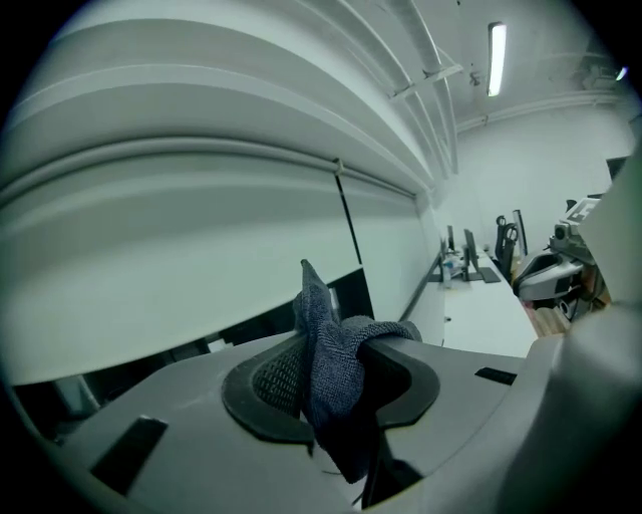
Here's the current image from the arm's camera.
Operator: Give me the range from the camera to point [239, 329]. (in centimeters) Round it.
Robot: Approx. 40 cm.
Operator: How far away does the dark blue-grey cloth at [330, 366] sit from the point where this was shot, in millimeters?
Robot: Approx. 75 mm.
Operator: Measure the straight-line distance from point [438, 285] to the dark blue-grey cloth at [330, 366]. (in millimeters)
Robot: Approx. 1532 mm.
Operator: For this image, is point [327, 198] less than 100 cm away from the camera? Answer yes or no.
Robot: Yes.
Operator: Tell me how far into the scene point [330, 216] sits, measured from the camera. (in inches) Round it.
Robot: Approx. 29 in.
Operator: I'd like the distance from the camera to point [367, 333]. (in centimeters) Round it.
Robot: Approx. 8 cm.
